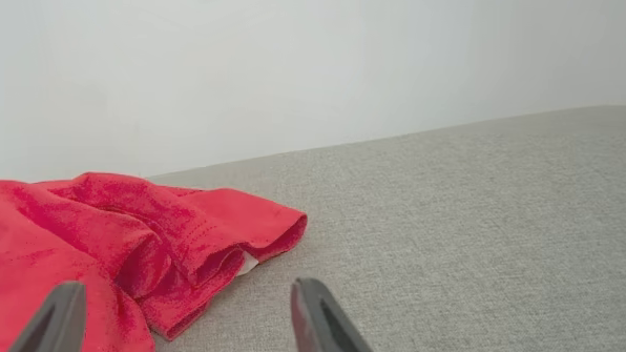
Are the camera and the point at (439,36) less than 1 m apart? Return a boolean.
True

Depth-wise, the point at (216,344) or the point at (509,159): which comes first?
The point at (216,344).

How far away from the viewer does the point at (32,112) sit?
0.567 m.

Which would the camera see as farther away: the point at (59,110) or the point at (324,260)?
The point at (59,110).

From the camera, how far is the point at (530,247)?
0.284 m.

